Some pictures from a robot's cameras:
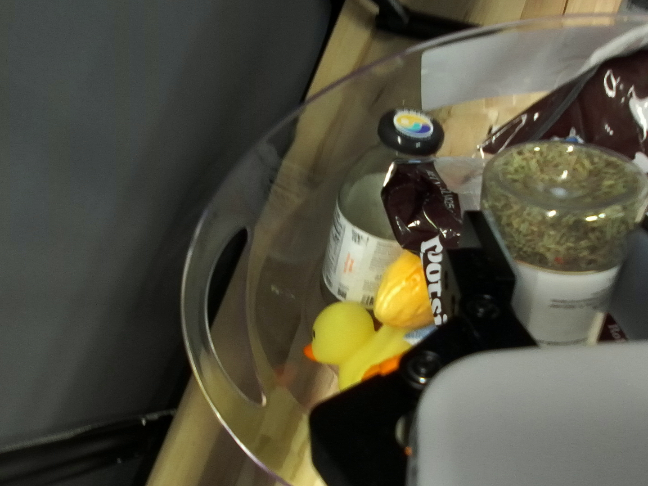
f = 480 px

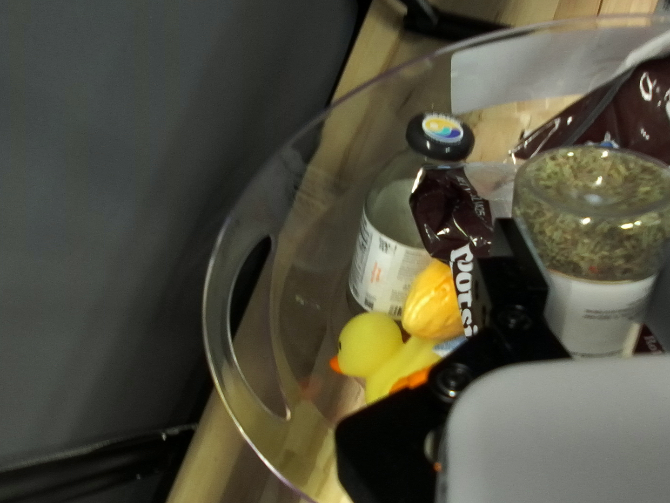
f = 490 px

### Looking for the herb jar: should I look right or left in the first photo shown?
right

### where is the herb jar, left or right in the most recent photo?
right

